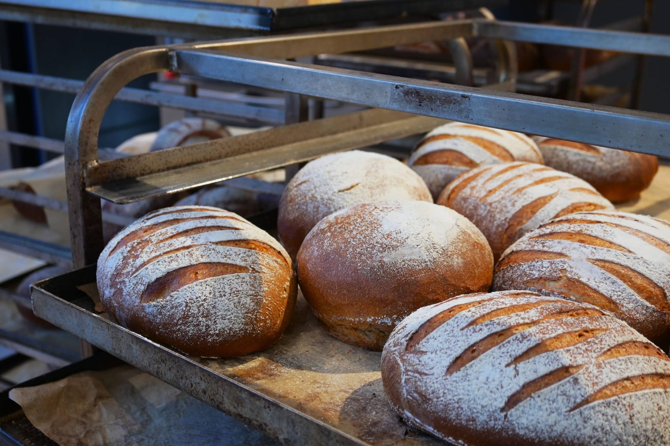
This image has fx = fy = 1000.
1. Length of the straight line joining the diagonal score mark on bread @ (515, 330) and the curved metal bar @ (89, 138), in inches? A rough figure will do.
Approximately 18 in.
